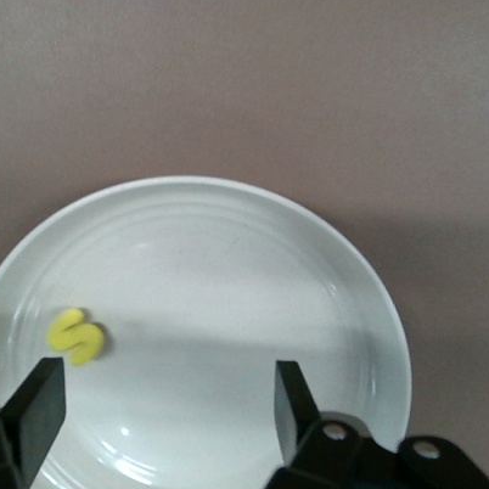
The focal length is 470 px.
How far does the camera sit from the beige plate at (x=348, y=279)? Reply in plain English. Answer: 20.7 centimetres.
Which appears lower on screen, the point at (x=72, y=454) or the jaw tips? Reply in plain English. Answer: The point at (x=72, y=454) is lower in the shot.
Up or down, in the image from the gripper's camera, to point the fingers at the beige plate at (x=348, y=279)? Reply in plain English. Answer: Direction: up.
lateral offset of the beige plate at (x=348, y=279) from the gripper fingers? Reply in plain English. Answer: Roughly 7.5 centimetres to the right.
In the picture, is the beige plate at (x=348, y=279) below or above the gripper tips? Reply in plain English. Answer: The beige plate at (x=348, y=279) appears above the gripper tips in the picture.
